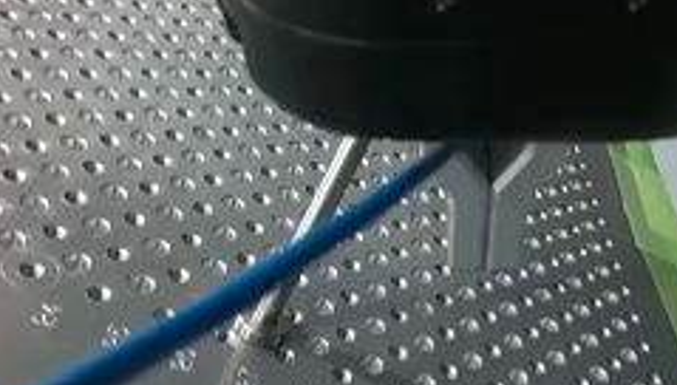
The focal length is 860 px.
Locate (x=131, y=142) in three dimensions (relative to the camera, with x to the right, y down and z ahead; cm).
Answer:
(-7.8, -1.9, 33.9)

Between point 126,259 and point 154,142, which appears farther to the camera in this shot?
point 154,142

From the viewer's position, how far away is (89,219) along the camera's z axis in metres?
0.29

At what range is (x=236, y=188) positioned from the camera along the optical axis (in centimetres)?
34.2

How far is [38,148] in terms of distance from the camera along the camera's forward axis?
0.32 meters

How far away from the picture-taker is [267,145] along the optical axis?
14.90 inches

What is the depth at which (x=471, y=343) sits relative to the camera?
32.3cm

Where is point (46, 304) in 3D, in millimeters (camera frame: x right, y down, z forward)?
(-83, 32, 258)

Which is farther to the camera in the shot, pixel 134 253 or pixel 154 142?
pixel 154 142

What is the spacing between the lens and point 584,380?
1.097ft

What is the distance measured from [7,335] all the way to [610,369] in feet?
0.75

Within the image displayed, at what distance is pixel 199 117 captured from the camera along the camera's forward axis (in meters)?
0.37

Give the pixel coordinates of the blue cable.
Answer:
(94,363)

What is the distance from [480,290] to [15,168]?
0.18 meters

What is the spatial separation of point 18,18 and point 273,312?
18.7 cm

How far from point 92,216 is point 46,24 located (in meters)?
0.12

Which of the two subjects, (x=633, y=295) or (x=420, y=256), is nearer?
(x=420, y=256)

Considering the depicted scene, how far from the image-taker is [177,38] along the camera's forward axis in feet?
1.39
